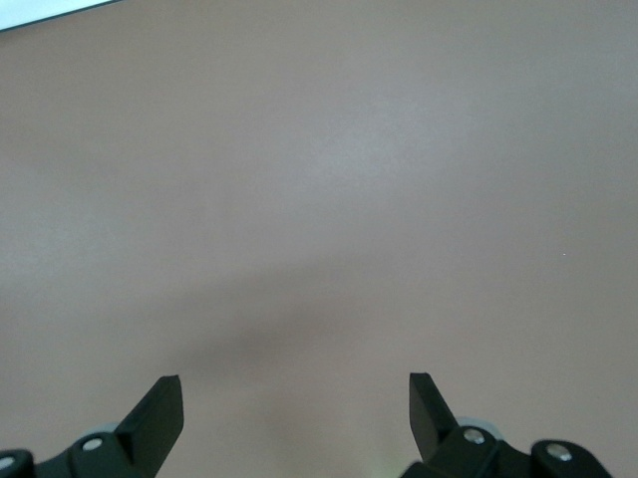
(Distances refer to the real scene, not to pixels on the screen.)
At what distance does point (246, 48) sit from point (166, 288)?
0.426 metres

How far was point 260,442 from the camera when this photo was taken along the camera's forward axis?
0.697 meters

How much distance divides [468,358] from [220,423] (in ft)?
1.500

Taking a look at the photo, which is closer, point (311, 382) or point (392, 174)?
point (392, 174)

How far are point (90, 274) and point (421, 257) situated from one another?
22.70 inches

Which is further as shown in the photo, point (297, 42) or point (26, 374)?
point (26, 374)

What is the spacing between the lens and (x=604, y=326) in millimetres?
661

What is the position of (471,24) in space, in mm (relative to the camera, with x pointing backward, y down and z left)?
(-612, -346, -239)

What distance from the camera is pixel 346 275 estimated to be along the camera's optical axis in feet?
2.179

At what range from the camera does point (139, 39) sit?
0.625 metres

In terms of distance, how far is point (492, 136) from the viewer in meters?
0.630

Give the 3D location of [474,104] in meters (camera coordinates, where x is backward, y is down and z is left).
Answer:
(-0.625, -0.223, -0.248)

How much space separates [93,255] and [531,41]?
2.673 feet

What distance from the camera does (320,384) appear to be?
685 mm

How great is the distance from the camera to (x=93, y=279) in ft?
2.207

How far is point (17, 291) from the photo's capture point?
67.6cm

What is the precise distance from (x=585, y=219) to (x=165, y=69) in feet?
2.435

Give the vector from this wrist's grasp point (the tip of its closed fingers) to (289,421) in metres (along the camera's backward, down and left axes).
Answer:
(-0.528, 0.267, 0.047)

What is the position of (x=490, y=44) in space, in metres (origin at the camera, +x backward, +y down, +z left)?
(-0.614, -0.316, -0.272)

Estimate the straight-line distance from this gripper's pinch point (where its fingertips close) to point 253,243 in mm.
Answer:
512

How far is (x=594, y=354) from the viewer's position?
0.666 m

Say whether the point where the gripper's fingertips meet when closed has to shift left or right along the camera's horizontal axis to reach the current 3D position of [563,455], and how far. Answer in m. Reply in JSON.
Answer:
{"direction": "right", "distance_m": 0.071}

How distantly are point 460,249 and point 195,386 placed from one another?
20.65 inches

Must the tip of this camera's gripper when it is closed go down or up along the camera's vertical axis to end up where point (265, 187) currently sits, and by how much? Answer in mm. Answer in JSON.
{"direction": "up", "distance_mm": 149}

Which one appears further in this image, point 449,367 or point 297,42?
point 449,367
